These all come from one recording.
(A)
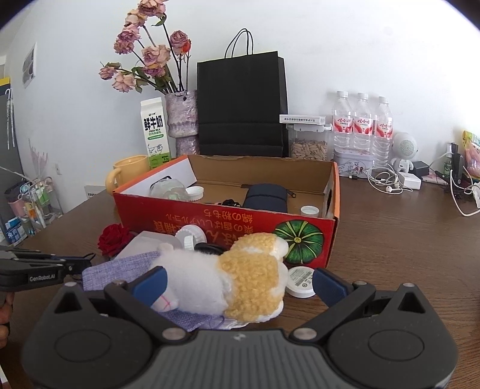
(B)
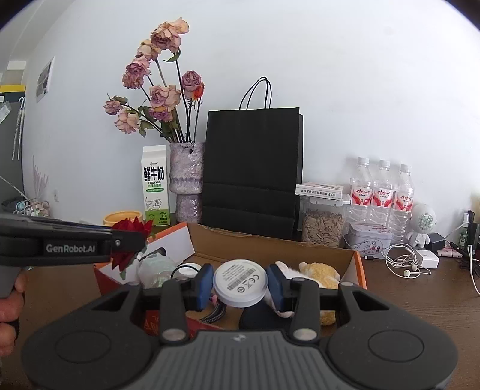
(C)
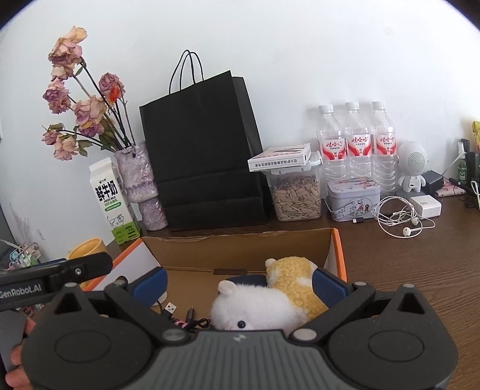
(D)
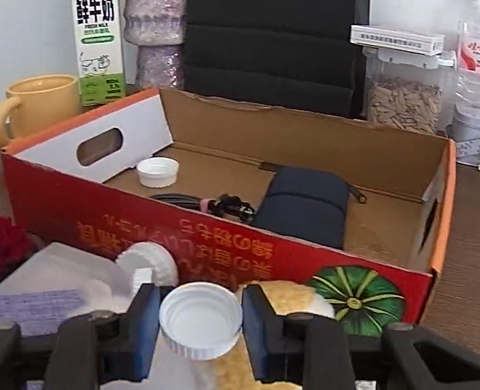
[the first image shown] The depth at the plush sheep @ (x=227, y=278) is 15.7 cm.
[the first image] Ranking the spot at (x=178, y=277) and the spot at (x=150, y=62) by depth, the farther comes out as the spot at (x=150, y=62).
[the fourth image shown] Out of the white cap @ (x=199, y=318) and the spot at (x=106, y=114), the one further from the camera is the spot at (x=106, y=114).
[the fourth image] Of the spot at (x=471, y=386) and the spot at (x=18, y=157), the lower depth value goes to the spot at (x=471, y=386).
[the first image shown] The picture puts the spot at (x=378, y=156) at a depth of 53.8 cm.
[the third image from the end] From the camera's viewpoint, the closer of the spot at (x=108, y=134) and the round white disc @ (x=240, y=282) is the round white disc @ (x=240, y=282).
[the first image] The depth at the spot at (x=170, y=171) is 44.6 cm.
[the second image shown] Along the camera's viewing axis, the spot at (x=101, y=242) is 12.1 cm out.
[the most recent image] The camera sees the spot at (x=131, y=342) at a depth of 9.3 cm.
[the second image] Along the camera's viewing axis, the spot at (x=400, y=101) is 43.9 cm out.
